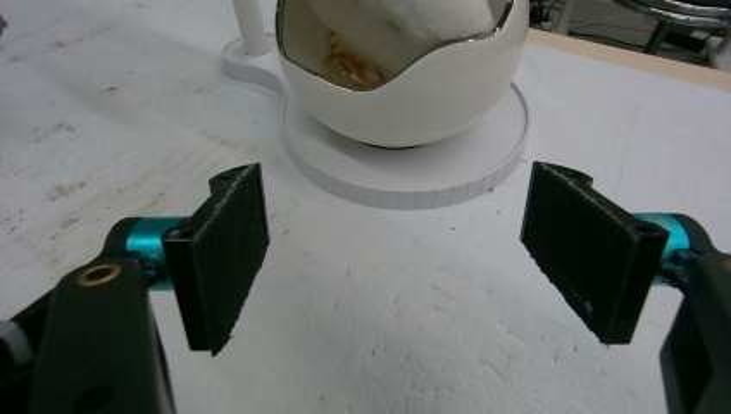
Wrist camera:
Can you tell how far the white egg-shaped bowl at x=406, y=95 is from the camera (inches)? Digits only.
6.6
How far is pixel x=183, y=254 away from the white egg-shaped bowl at x=406, y=95 (inches)? Digits only.
4.9
What's the depth to pixel x=183, y=254 (inches)? Digits only.
2.9
how far apart pixel x=602, y=178 and pixel x=480, y=183
In inches, please. Digits only.
3.1
Depth reading at pixel x=602, y=178 (inches)? Digits only.
8.9
Give me the depth of pixel x=704, y=335. In inches, please. Digits only.
2.4
So how far away from us is pixel x=323, y=316 in this picture (inches)? Digits only.
6.8
